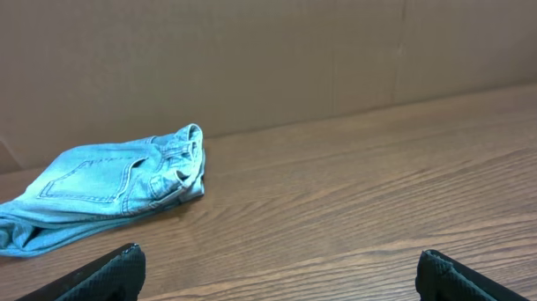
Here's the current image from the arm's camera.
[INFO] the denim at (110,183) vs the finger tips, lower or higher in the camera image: higher
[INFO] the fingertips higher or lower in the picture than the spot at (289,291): higher
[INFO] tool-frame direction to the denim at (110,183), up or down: down
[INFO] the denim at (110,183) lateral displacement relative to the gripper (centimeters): 26 left
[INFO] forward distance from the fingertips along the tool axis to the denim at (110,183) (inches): 11
